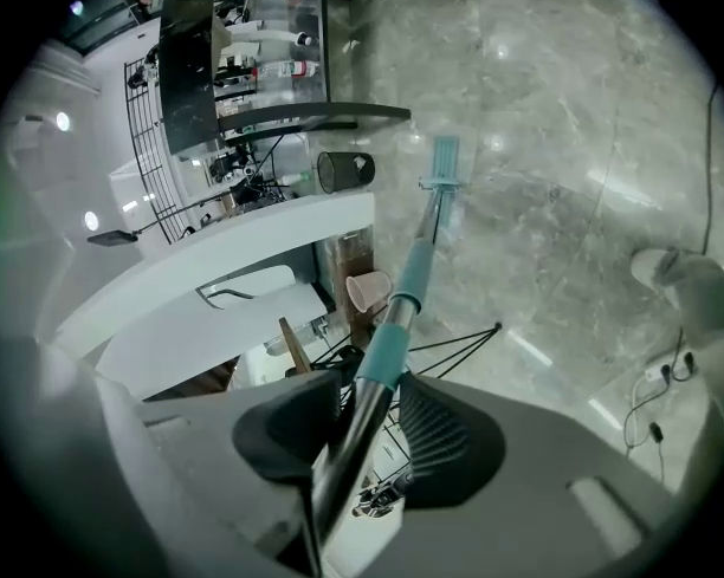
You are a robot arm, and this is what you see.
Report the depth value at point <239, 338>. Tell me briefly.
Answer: Point <239, 338> lies at roughly 138 centimetres from the camera.
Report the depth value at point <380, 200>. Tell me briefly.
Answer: Point <380, 200> lies at roughly 99 centimetres from the camera.
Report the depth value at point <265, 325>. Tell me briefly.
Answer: Point <265, 325> lies at roughly 148 centimetres from the camera.
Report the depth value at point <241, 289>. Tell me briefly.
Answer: Point <241, 289> lies at roughly 134 centimetres from the camera.
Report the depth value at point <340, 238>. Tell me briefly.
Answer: Point <340, 238> lies at roughly 108 centimetres from the camera.
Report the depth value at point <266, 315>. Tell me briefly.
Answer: Point <266, 315> lies at roughly 151 centimetres from the camera.
